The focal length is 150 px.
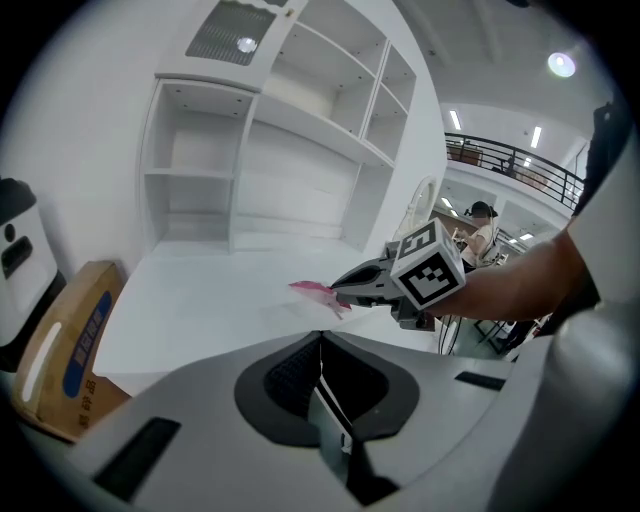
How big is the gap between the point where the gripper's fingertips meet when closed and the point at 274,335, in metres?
0.206

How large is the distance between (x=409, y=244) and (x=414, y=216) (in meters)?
1.964

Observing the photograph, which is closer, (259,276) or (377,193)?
(259,276)

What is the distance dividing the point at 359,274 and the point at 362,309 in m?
0.198

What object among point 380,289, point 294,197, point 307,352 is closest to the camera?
point 307,352

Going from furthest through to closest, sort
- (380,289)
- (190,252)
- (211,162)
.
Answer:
(211,162)
(190,252)
(380,289)

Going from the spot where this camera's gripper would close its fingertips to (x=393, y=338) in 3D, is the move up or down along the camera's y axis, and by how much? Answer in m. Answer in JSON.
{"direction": "down", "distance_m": 0.254}

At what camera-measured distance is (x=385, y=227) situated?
4.471ft

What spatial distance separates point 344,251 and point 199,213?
726 millimetres

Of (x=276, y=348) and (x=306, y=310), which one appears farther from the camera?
(x=306, y=310)

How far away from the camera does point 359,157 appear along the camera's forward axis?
715 millimetres

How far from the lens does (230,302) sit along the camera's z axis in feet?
0.989

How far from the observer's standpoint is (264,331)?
267 mm

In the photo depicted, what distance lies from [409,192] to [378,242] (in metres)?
0.621

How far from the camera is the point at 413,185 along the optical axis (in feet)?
4.341

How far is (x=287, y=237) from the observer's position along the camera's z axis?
2.475 ft

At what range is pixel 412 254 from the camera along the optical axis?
15.2 cm

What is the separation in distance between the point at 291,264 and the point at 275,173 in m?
0.444

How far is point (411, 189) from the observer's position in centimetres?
132.8

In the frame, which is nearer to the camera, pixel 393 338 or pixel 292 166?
pixel 393 338

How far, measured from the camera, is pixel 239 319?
10.73 inches

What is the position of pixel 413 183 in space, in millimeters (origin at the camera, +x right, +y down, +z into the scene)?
(957, -752, 1299)

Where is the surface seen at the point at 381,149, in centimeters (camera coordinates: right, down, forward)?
(35.4, -61.4, 71.5)

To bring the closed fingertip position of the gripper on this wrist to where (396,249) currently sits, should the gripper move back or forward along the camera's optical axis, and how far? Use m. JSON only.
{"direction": "forward", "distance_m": 0.090}

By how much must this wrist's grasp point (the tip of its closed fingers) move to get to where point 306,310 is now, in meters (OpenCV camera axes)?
(-0.038, 0.074, 0.241)

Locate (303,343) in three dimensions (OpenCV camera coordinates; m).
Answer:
(-0.010, 0.054, 0.087)

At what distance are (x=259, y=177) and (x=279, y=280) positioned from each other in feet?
1.610
